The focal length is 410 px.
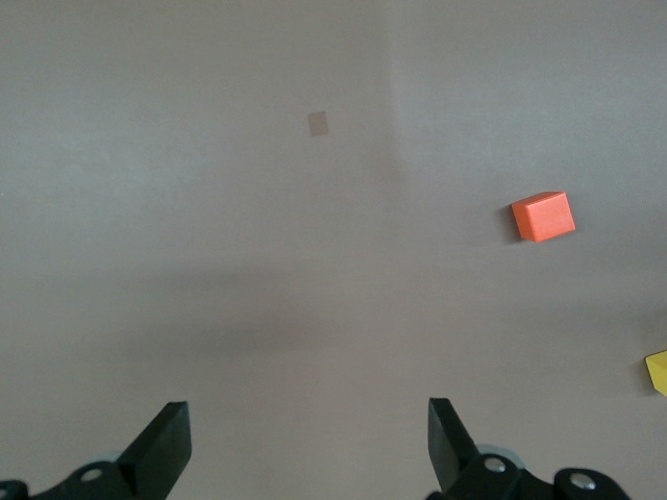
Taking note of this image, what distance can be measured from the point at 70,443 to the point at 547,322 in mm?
729

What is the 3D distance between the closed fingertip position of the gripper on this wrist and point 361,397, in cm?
44.0

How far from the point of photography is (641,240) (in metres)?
0.53

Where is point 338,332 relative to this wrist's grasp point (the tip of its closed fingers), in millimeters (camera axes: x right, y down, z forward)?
(12, 47, 402)

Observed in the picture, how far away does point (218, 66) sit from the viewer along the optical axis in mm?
524

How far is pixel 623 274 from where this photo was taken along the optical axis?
532 millimetres

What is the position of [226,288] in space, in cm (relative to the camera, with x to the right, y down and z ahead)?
(-15.5, 4.7, 56.7)

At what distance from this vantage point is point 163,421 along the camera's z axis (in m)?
0.13

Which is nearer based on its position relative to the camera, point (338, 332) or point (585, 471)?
point (585, 471)

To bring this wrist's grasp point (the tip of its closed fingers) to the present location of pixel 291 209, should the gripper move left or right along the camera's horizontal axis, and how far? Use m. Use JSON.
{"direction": "left", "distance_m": 0.051}

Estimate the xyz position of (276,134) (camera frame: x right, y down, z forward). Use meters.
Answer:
(-0.079, -0.158, 0.532)

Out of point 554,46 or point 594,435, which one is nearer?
point 554,46

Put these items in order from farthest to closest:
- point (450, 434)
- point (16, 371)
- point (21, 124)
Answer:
1. point (16, 371)
2. point (21, 124)
3. point (450, 434)

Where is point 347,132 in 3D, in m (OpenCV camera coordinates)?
(0.014, -0.159, 0.527)

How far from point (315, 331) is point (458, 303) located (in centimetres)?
20.1

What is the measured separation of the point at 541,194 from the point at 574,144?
0.246 ft

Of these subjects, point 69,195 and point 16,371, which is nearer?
point 69,195

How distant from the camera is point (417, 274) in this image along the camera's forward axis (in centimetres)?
54.8

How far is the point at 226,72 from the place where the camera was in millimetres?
524

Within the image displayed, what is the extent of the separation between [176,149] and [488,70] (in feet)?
1.37

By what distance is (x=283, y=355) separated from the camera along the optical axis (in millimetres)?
576

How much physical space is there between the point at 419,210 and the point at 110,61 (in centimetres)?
45.5

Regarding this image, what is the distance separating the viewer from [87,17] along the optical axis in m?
0.53

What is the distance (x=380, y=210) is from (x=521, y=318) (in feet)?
0.79

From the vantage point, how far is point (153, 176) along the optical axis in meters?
0.55

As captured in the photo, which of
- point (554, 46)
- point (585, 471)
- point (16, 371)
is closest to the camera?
point (585, 471)

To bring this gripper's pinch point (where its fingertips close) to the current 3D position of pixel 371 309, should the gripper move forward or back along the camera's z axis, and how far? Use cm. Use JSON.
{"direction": "forward", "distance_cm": 39.5}
